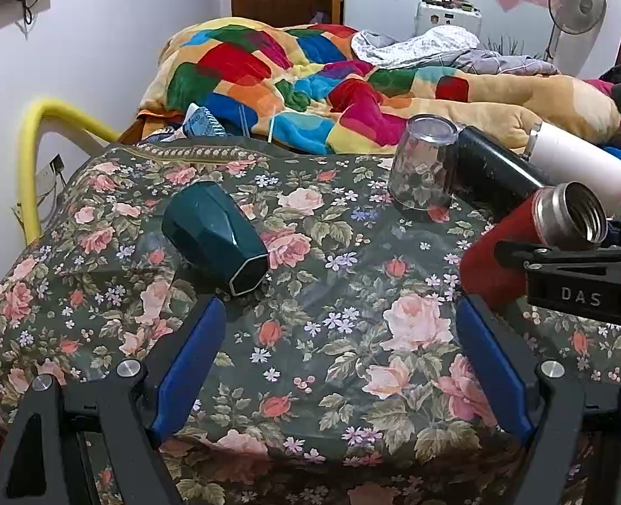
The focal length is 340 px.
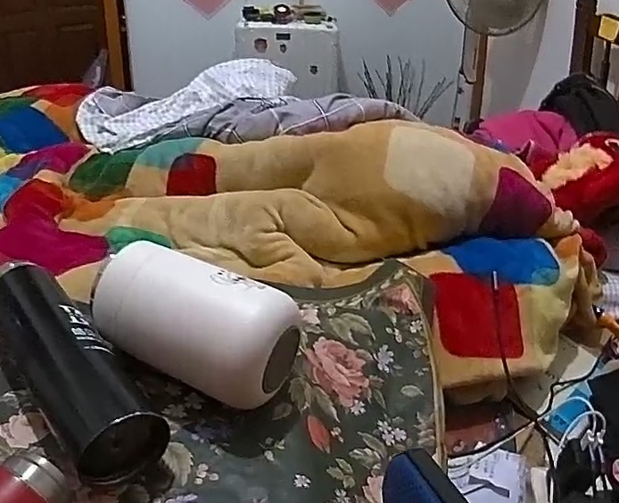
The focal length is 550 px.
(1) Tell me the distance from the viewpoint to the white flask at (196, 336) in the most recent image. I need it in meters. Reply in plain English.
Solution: Depth: 0.342m.
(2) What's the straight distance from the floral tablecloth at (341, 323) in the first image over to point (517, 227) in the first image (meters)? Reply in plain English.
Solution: About 0.155m apart.
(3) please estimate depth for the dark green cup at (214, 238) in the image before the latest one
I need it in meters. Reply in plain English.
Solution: Its depth is about 0.262m.
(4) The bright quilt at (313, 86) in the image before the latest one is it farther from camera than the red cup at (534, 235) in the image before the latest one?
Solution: Yes
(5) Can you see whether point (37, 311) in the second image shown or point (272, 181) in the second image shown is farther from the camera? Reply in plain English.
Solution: Point (272, 181) in the second image shown is further away.
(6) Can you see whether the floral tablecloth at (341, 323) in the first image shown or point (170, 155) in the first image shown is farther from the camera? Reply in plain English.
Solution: Point (170, 155) in the first image shown is the more distant one.
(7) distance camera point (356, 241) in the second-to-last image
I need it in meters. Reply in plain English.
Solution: 0.328m.
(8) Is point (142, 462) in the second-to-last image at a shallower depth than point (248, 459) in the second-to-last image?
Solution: Yes
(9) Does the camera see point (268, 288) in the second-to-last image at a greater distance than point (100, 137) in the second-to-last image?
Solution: No
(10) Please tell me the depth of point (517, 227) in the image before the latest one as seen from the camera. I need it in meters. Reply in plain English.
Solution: It's 0.186m away.
